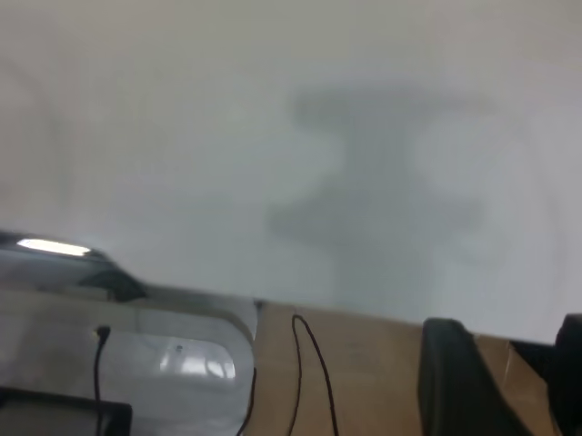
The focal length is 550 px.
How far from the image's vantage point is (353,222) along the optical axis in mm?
425

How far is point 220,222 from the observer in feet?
1.385

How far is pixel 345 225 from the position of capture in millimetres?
425

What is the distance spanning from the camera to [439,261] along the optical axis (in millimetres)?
433

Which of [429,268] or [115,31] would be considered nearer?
[115,31]

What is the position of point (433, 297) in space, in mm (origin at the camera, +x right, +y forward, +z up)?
(116, 438, -59)

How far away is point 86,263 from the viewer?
0.425m

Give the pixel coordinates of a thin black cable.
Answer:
(326, 373)

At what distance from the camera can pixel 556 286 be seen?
0.440m

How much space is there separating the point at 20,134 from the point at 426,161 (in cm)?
29.9

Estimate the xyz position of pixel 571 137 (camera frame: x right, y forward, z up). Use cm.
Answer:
(21.4, 41.9, 6.4)

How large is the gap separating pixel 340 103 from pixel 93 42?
18.2cm

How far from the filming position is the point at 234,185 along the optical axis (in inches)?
16.43

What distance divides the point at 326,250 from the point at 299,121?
10.1 centimetres

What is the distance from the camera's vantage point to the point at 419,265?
1.421 feet

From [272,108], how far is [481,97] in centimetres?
15.4
